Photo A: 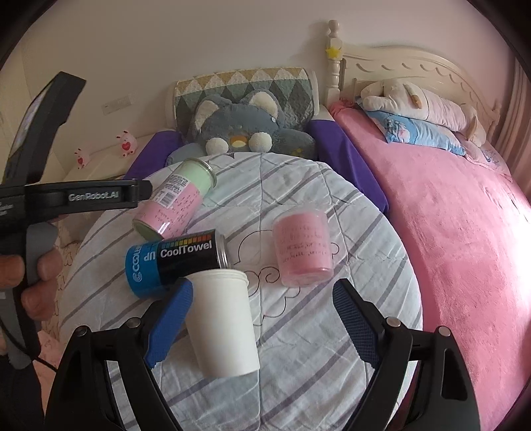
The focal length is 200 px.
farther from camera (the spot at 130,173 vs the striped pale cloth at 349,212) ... The spot at 130,173
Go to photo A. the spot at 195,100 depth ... 80 cm
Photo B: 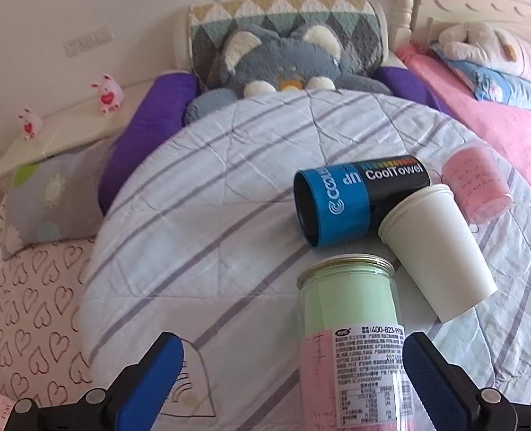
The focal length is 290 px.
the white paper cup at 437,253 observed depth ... 18 cm
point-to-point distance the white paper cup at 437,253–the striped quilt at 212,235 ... 19 cm
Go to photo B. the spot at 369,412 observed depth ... 11 cm
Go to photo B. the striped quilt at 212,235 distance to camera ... 26 cm
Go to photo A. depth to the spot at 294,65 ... 82 cm
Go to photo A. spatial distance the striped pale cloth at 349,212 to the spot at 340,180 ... 8 cm
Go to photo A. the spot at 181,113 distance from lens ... 83 cm
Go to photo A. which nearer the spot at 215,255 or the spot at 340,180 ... The spot at 215,255
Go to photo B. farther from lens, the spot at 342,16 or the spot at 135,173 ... The spot at 342,16
